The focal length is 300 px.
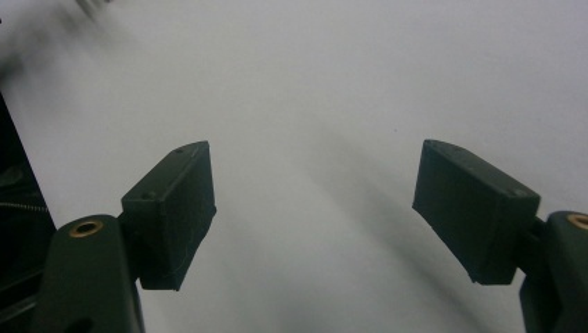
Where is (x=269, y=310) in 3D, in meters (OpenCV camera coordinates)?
(-0.011, 0.066, 0.138)

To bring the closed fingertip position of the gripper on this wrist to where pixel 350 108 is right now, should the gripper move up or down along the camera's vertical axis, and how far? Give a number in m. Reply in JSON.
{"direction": "up", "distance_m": 0.038}

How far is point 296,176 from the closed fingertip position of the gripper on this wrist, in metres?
0.048

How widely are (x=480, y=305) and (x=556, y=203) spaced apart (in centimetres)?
5.1

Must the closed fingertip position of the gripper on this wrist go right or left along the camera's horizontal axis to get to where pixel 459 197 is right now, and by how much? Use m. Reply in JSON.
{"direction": "right", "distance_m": 0.036}

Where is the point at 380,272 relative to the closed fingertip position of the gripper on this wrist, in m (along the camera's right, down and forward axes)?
(0.029, 0.039, 0.017)

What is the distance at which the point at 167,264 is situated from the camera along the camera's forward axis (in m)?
0.072

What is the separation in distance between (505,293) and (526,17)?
0.447ft

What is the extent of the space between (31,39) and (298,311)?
0.412 metres

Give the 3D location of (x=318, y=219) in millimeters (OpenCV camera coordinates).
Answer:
(12, 26, 147)

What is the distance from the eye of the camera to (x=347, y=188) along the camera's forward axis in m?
0.149

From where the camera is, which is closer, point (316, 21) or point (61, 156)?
point (316, 21)

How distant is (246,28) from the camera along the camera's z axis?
220 mm

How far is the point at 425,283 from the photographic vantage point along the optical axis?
12.2 centimetres

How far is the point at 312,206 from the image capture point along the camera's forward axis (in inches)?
5.94

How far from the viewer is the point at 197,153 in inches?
3.59

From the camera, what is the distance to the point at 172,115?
0.210 m

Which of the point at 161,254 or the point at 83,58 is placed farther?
the point at 83,58

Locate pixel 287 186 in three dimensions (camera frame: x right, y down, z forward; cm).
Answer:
(-0.3, 1.1, 16.0)

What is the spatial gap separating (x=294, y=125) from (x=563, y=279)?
0.136 metres

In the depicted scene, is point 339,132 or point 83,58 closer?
point 339,132

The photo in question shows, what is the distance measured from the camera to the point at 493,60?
150 millimetres

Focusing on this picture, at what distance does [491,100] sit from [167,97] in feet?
0.666

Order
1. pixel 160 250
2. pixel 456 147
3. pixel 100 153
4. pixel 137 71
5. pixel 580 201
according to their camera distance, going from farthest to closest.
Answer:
1. pixel 137 71
2. pixel 100 153
3. pixel 580 201
4. pixel 456 147
5. pixel 160 250

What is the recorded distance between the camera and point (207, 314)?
0.147 metres

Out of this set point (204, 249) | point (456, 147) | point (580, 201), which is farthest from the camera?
point (204, 249)

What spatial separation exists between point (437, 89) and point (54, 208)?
26.1cm
